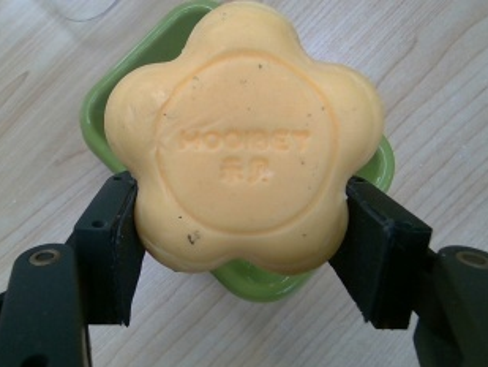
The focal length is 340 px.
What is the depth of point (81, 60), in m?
0.20
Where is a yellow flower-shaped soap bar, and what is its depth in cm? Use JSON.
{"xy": [244, 122], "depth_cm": 6.1}
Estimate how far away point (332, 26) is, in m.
0.19
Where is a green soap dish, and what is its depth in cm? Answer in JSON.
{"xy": [258, 285], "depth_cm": 13.8}
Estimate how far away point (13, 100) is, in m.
0.21
